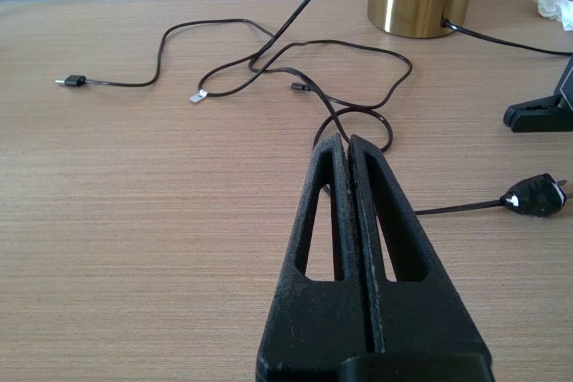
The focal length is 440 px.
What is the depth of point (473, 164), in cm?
37.3
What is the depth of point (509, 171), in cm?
36.8
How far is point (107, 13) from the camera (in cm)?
56.2
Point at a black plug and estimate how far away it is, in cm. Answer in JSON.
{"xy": [535, 198], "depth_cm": 33.1}
